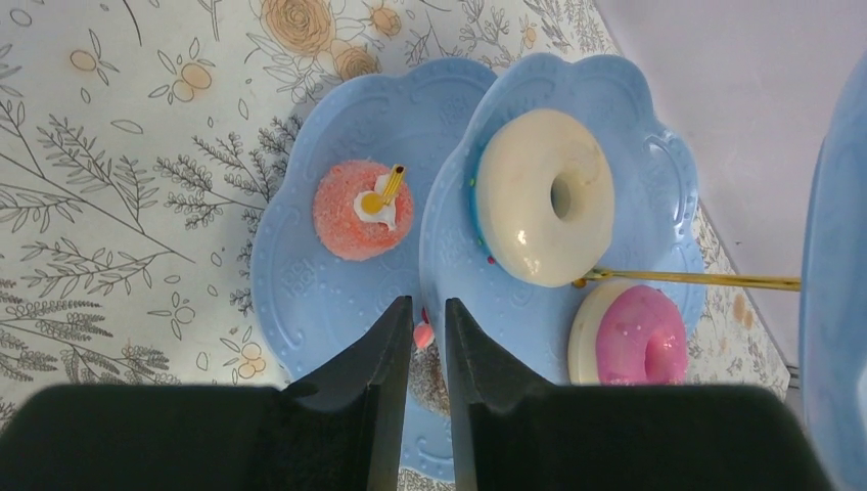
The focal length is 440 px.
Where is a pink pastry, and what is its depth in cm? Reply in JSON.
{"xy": [356, 239], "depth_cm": 22.1}
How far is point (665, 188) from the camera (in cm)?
22.6
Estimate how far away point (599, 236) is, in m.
0.185
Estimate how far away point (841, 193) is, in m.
0.087
